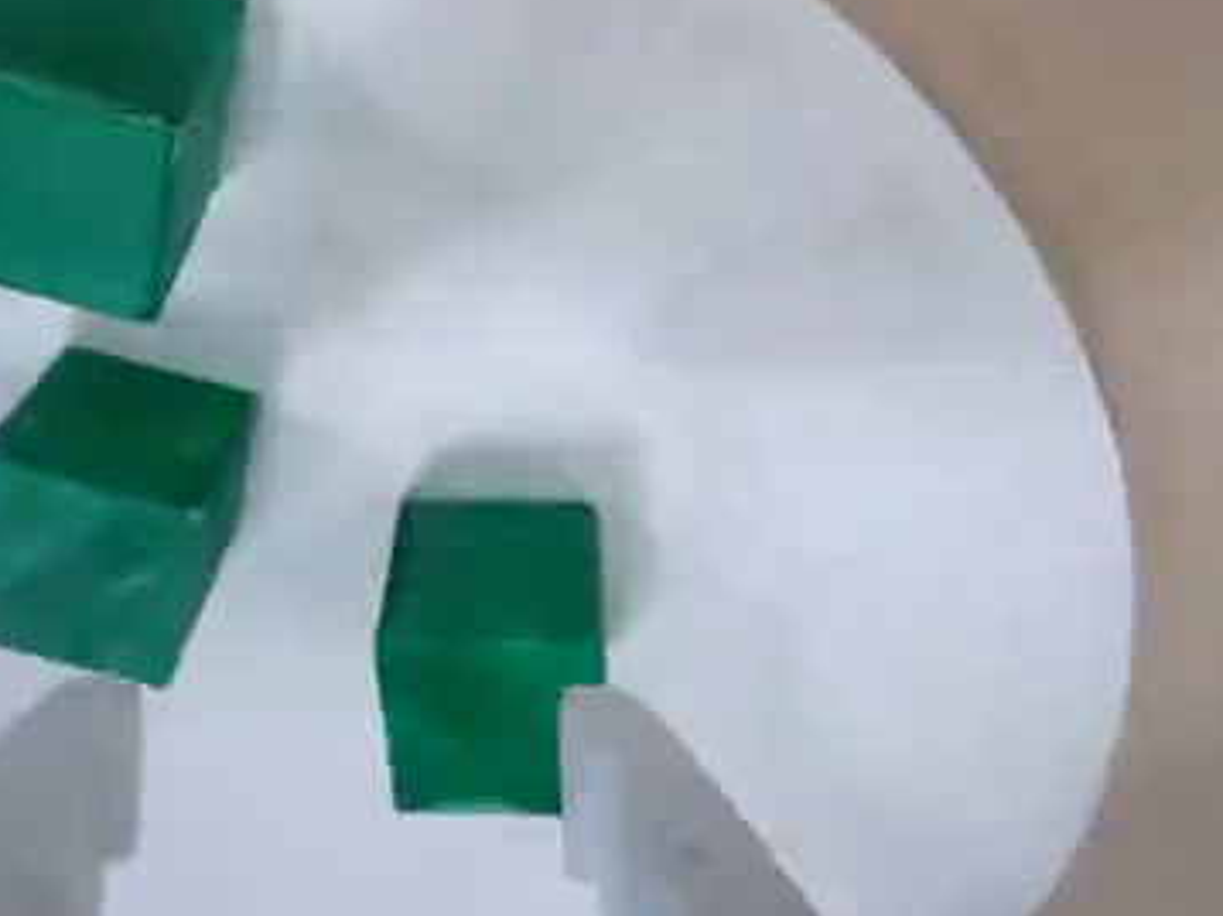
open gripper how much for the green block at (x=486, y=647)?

Around 1.7 centimetres.

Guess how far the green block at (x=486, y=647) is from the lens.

Around 13.4 centimetres.

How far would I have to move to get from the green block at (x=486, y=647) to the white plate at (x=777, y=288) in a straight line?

Around 3.4 centimetres.

